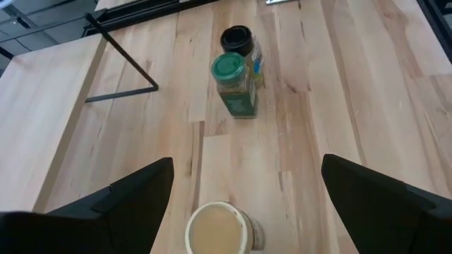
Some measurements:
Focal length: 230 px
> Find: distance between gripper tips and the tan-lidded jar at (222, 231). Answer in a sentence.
I estimate 11.7 cm.
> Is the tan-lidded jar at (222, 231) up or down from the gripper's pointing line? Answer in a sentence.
It's down.
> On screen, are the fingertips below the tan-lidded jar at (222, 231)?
No.
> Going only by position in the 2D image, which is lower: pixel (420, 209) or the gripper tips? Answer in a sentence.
Pixel (420, 209) is lower in the 2D image.
